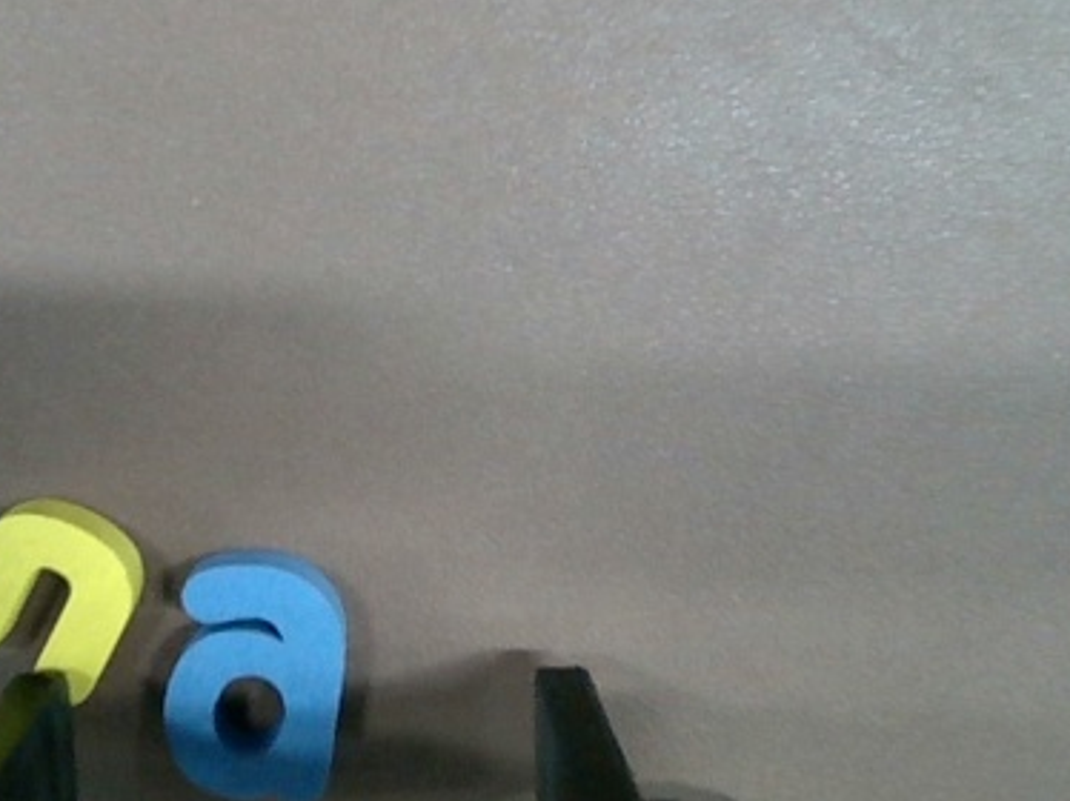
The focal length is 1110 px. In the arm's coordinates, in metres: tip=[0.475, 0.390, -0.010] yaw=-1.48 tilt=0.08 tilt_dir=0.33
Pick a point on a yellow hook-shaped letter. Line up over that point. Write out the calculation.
Yellow hook-shaped letter: at (41, 536)
Where the gripper would land: (302, 707)
Gap right in the image ≈ -0.034 m
Gap up in the image ≈ 0.029 m
Image right, in the arm's axes = (cos(yaw), sin(yaw)) = (cos(-1.48), sin(-1.48)) = (0.091, -0.996)
Image up, in the arm's axes = (-sin(yaw), cos(yaw)) = (0.996, 0.091)
Move = gap right · image right + gap up · image up = -0.034 · (0.091, -0.996) + 0.029 · (0.996, 0.091) = (0.026, 0.037) m
New position = tip + move = (0.475, 0.390) + (0.026, 0.037) = (0.501, 0.427) m
Length of the move = √(0.026² + 0.037²) = 0.045 m
Already lined up (within 0.02 m)? 0.045 ≥ 0.02, so no
